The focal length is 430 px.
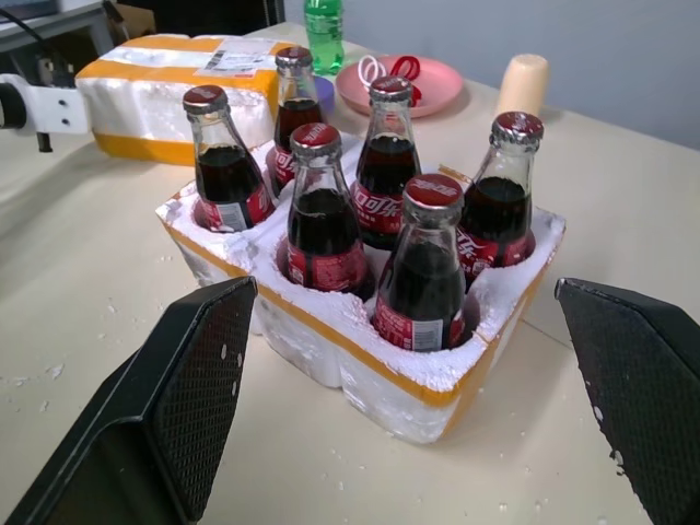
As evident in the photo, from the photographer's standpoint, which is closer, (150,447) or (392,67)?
(150,447)

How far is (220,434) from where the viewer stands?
76 mm

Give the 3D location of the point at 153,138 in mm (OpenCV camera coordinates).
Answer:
(-233, -153, 528)

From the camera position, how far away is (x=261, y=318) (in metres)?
0.304

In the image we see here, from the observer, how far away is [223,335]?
80 millimetres

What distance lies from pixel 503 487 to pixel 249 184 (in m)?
0.263

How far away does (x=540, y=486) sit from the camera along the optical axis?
10.92 inches

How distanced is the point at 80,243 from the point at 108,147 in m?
0.169

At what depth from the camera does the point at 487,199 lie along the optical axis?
0.250 metres

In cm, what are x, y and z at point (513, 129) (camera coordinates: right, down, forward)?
(9.0, -7.0, 22.7)

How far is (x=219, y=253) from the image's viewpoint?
0.283m

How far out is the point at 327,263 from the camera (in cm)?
25.5

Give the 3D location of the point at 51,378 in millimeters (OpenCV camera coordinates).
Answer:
(-233, 93, 341)

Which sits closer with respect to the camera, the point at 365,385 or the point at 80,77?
the point at 365,385

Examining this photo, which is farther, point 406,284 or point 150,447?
point 406,284

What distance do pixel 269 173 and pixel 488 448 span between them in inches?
10.55

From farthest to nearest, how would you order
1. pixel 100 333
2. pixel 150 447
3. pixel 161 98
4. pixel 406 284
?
1. pixel 161 98
2. pixel 100 333
3. pixel 406 284
4. pixel 150 447

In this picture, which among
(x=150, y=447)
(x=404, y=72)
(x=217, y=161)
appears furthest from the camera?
(x=404, y=72)

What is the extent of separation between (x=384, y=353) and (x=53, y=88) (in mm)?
481

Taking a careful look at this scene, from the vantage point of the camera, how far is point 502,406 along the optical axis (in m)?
0.315

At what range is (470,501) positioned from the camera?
0.892 feet

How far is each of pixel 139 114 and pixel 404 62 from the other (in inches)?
15.54
